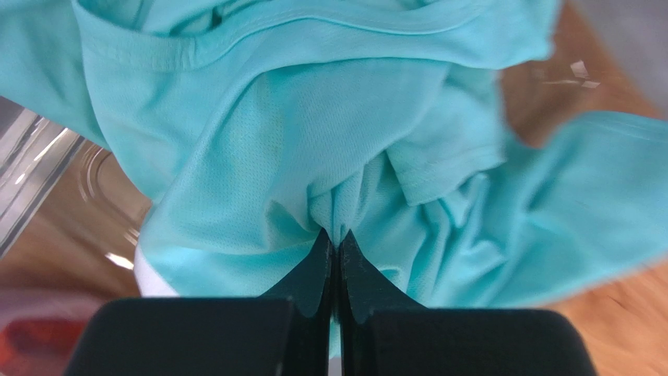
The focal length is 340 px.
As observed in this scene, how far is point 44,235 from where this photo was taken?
0.21 metres

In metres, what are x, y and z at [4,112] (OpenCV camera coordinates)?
(-0.192, -0.045, 0.193)

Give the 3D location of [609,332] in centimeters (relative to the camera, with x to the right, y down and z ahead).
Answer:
(26.6, 13.9, 33.0)

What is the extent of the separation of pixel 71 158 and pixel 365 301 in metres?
0.22

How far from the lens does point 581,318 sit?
0.32m

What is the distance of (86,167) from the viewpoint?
210 mm

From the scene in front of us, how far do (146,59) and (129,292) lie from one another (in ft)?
0.53

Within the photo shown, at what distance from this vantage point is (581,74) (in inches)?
9.99

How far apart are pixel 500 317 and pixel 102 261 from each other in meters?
0.26

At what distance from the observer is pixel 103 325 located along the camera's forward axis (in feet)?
0.10

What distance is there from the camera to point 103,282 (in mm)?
229

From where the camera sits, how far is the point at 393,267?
173mm

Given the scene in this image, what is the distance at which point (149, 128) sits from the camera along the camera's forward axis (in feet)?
0.55

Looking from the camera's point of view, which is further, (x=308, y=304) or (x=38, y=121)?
(x=38, y=121)

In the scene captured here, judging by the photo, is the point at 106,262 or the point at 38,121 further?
the point at 106,262

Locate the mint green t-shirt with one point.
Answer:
(259, 156)

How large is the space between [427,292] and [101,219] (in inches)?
8.30

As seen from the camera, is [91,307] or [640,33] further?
[640,33]
